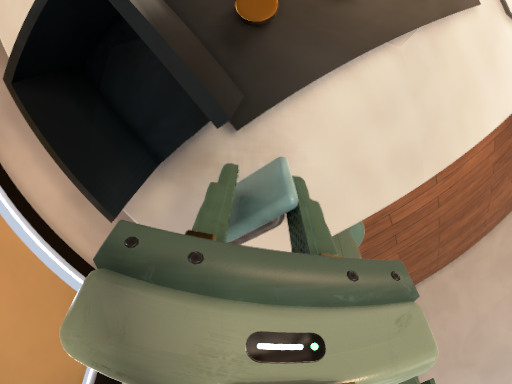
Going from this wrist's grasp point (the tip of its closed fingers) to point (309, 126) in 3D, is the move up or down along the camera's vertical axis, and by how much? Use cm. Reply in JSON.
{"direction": "up", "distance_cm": 4.9}

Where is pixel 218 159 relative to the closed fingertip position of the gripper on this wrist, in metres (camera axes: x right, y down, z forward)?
(-0.039, -0.022, 0.039)

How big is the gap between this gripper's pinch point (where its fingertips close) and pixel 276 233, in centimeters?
10.4

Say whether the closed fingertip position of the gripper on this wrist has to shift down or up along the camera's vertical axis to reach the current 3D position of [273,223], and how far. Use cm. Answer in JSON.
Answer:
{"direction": "down", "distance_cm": 2.8}

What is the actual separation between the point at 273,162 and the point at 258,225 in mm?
55

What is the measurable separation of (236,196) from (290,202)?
51mm

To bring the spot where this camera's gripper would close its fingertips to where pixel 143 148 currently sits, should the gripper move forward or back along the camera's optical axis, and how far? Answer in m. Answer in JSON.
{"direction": "forward", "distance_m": 0.018}

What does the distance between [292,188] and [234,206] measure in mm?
43

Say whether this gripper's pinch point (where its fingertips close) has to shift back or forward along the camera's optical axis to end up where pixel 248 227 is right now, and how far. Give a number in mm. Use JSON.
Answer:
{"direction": "back", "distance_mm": 31}

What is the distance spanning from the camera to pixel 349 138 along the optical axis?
0.581 feet

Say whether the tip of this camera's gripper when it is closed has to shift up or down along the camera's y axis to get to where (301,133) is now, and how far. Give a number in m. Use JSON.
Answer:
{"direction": "up", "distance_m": 0.043}

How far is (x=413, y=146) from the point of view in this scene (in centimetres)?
17.6

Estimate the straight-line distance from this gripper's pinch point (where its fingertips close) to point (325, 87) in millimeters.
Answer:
94

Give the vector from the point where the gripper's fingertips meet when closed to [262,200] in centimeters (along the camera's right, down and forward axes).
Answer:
(-0.1, 1.2, -2.7)

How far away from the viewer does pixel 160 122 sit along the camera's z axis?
16.4 cm

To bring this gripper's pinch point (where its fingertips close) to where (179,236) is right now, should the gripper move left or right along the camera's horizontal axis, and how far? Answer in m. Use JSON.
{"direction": "left", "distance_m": 0.028}

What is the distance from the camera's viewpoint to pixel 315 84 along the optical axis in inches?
6.04

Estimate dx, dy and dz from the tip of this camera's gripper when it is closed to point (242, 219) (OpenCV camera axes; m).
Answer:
(-0.012, 0.023, -0.029)

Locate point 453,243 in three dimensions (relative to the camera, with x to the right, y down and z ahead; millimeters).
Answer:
(1866, 487, 1371)

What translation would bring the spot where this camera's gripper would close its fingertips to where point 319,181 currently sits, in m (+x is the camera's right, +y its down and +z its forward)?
(0.057, -0.003, 0.049)
